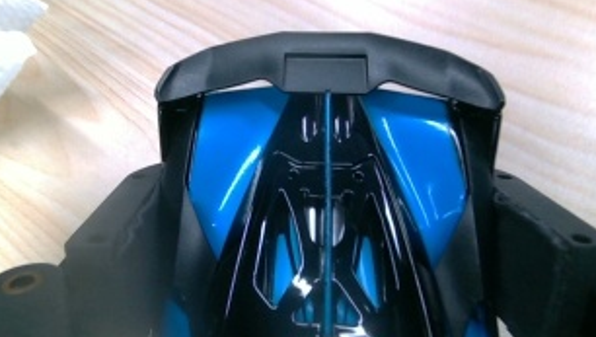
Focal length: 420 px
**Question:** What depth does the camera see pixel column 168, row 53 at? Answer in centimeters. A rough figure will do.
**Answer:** approximately 17 cm

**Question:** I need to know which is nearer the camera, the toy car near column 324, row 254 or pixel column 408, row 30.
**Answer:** the toy car near column 324, row 254

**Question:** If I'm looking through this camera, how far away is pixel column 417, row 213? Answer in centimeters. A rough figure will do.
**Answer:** approximately 7 cm

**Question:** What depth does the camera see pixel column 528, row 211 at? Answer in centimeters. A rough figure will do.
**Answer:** approximately 7 cm

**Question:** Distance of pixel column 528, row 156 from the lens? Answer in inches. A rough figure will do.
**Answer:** approximately 5 in

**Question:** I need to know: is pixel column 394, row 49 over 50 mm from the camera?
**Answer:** yes

